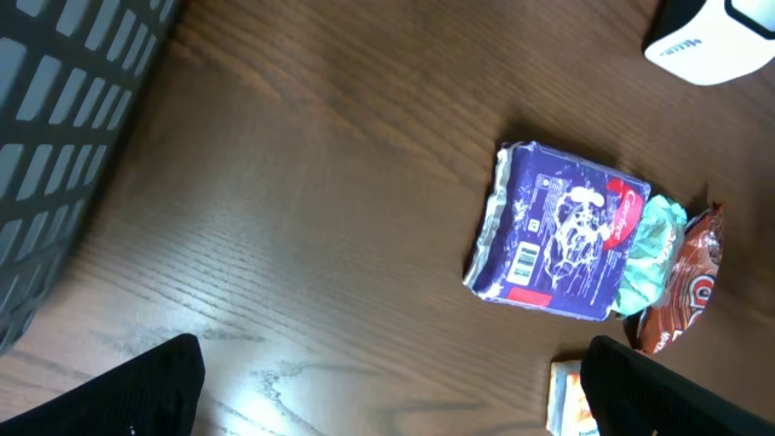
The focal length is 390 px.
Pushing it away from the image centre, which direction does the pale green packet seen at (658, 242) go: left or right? right
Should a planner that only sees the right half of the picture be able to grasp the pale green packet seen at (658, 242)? yes
